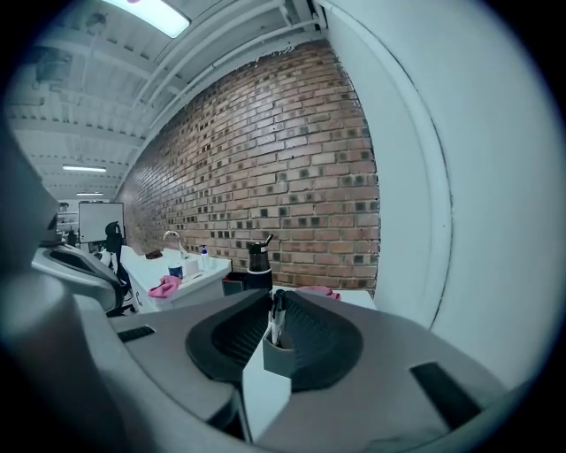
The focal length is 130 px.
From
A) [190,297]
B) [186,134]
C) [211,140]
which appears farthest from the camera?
[186,134]

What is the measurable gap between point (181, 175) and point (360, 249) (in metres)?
1.45

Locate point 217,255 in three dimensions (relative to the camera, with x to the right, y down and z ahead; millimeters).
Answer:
(-447, 210, 882)

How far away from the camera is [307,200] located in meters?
0.63

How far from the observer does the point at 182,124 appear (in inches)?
40.05

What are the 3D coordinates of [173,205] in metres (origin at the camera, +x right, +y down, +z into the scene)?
(-1.020, -0.190, 1.076)

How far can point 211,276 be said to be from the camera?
668 mm

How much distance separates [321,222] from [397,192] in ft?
1.12

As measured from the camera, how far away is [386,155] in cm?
37.3

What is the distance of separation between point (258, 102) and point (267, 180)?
0.56 meters

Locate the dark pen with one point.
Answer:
[277, 314]

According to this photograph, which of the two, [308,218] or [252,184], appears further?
[252,184]

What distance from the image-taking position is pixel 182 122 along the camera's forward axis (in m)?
1.02

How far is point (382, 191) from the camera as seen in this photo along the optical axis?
469 millimetres

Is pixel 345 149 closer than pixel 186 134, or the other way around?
pixel 345 149

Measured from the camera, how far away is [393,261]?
0.38m

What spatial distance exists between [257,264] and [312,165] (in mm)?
510

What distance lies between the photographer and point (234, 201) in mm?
789
